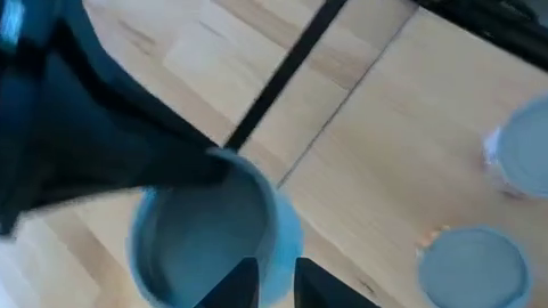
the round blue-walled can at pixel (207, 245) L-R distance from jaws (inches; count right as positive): -1
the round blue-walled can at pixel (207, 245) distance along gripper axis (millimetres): 36
